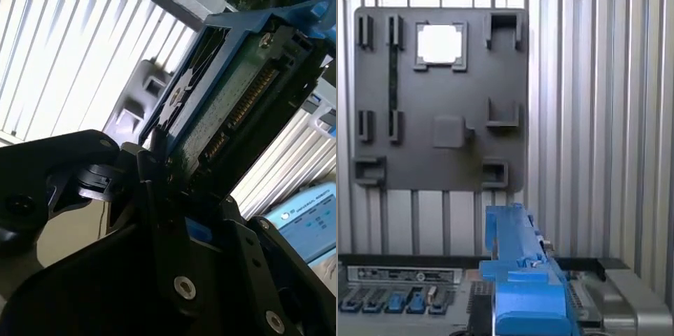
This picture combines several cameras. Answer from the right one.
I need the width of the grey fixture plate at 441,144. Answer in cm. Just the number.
20.6
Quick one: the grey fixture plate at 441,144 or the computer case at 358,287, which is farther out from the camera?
computer case
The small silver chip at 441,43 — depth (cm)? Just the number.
48.1
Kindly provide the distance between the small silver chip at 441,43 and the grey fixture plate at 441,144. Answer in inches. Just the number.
6.8
